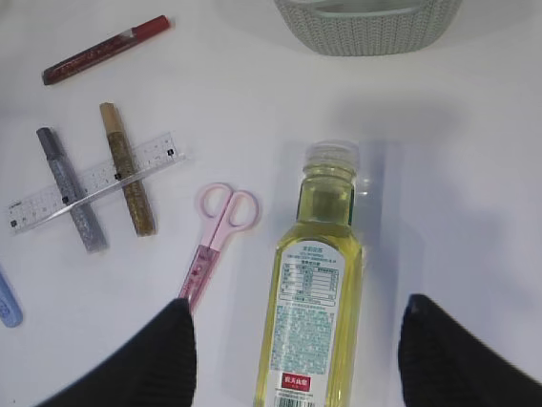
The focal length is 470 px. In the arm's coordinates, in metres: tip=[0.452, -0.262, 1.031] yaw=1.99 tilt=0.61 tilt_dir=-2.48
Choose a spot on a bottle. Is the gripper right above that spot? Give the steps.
Bottle: pixel (301, 403)
Where the gripper would land: (338, 295)
Offset right in the picture ≈ -0.024 m
Offset up in the picture ≈ -0.066 m
Picture right, in the arm's axes = (cos(yaw), sin(yaw)) = (cos(1.99), sin(1.99)) = (-0.407, 0.913)
Picture up, in the arm's axes = (-sin(yaw), cos(yaw)) = (-0.913, -0.407)
Move = offset right × picture right + offset up × picture up = -0.024 × (-0.407, 0.913) + (-0.066) × (-0.913, -0.407) = (0.070, 0.005) m
Goal = tip + move = (0.452, -0.262) + (0.070, 0.005) = (0.522, -0.257) m
Length of the move = √(0.070² + 0.005²) = 0.070 m
Lined up (within 0.02 m)? 0.070 ≥ 0.02, so no
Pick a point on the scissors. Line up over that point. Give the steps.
Scissors: pixel (219, 224)
Where the gripper would land: (338, 295)
Offset right in the picture ≈ -0.099 m
Offset up in the picture ≈ 0.056 m
Picture right, in the arm's axes = (cos(yaw), sin(yaw)) = (cos(1.99), sin(1.99)) = (-0.407, 0.913)
Picture up, in the arm's axes = (-sin(yaw), cos(yaw)) = (-0.913, -0.407)
Move = offset right × picture right + offset up × picture up = -0.099 × (-0.407, 0.913) + 0.056 × (-0.913, -0.407) = (-0.011, -0.113) m
Goal = tip + move = (0.452, -0.262) + (-0.011, -0.113) = (0.441, -0.375) m
Length of the move = √((-0.011)² + (-0.113)²) = 0.114 m
Lined up already (within 0.02 m)? 0.114 ≥ 0.02, so no
